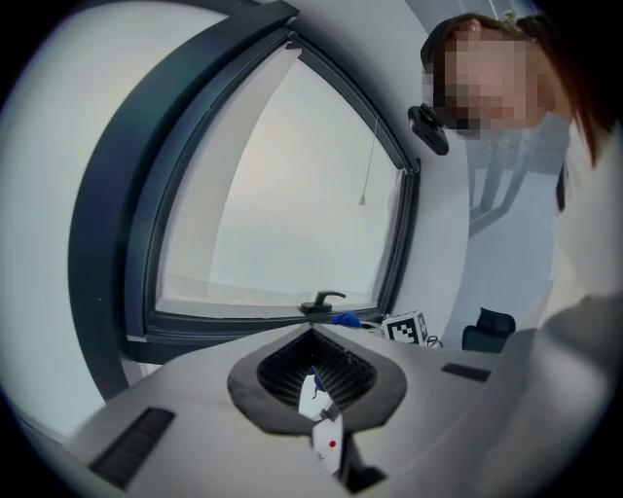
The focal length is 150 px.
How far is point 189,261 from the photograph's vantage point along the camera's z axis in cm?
22.5

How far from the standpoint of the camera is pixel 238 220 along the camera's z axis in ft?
0.894

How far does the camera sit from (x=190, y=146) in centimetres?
14.9

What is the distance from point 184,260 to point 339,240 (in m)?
0.405

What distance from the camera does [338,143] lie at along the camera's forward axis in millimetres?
392

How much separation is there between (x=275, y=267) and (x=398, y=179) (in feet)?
2.430

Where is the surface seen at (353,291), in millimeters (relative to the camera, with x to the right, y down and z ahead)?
(178, 166, 570)

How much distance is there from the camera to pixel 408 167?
1.977 feet

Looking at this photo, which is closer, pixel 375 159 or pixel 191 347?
pixel 191 347

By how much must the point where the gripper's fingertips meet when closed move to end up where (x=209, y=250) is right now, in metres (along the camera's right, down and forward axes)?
(-0.198, -0.053, 0.138)

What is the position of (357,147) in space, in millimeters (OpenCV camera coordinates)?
(170, -369, 447)

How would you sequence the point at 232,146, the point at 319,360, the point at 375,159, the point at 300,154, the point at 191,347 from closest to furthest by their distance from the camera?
the point at 319,360, the point at 191,347, the point at 232,146, the point at 300,154, the point at 375,159

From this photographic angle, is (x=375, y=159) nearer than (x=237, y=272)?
No

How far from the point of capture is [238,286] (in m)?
0.293

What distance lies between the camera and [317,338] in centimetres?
9.3

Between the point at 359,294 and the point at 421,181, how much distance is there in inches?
27.14

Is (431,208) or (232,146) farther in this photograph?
(431,208)

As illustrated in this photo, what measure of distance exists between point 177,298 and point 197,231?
133 mm

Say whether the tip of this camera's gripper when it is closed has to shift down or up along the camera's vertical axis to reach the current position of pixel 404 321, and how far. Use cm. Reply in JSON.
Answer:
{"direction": "down", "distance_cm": 7.4}

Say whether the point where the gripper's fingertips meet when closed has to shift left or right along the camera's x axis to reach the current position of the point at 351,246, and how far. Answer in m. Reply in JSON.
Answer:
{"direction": "right", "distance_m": 0.140}

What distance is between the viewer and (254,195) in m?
0.283

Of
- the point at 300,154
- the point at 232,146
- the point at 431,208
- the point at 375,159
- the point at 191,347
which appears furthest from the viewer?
the point at 431,208

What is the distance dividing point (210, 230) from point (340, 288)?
1.417 ft

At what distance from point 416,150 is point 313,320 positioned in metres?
0.957

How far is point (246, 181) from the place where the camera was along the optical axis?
267 millimetres

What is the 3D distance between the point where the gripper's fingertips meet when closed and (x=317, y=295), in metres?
0.315

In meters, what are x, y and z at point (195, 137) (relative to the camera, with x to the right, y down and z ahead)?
(-0.167, -0.165, 0.149)
